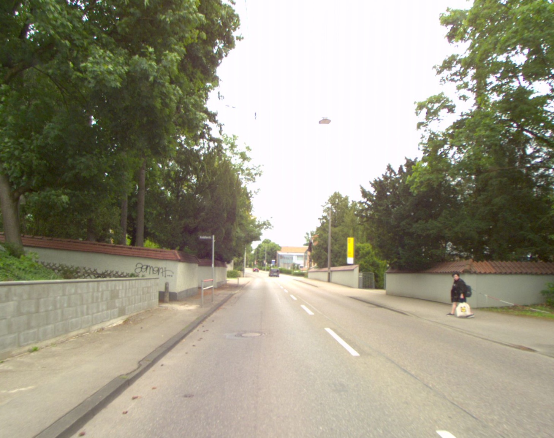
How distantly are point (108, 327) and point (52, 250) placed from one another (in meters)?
7.95

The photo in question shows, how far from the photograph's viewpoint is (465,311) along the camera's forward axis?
11518mm

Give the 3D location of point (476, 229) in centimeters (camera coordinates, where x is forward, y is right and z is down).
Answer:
(1600, 895, 55)

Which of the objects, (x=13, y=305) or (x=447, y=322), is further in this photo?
(x=447, y=322)

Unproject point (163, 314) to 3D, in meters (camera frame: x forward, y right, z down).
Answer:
(11.59, -3.97, 3.34)

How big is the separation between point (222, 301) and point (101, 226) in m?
7.33

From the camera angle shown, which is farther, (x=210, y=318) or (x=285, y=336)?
(x=210, y=318)

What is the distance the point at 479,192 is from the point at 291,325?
50.2 feet

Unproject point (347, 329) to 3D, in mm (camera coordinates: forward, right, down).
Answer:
(9281, 1946, 3048)

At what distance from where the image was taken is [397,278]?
2178 centimetres

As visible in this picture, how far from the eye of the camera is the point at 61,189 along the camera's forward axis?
38.4ft

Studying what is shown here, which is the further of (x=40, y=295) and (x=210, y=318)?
(x=210, y=318)

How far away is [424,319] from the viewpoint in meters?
11.9

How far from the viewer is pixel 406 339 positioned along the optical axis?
8.17 meters

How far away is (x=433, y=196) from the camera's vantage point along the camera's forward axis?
54.1 feet

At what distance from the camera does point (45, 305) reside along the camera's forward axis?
19.7 ft

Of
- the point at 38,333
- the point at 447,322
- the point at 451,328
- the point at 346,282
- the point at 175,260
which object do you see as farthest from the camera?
the point at 346,282

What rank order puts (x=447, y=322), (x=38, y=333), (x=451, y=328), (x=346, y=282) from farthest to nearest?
1. (x=346, y=282)
2. (x=447, y=322)
3. (x=451, y=328)
4. (x=38, y=333)

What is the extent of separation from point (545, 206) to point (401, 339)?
13.6 metres

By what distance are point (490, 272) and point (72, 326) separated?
15.1m

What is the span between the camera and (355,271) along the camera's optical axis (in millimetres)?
32042

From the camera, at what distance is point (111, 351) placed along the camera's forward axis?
6.33 meters

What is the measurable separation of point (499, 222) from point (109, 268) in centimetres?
1902
